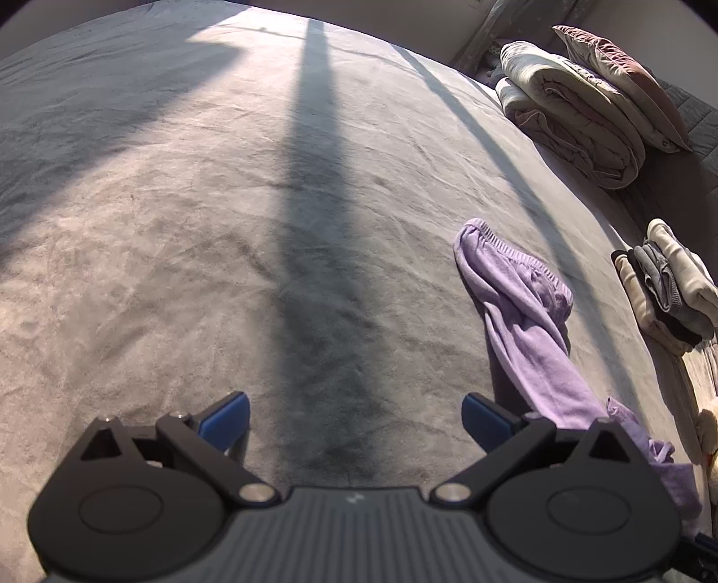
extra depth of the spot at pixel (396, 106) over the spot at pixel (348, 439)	308 millimeters
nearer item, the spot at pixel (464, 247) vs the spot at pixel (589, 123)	The spot at pixel (464, 247)
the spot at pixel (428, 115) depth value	500 millimeters
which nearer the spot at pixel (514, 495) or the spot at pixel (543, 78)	The spot at pixel (514, 495)
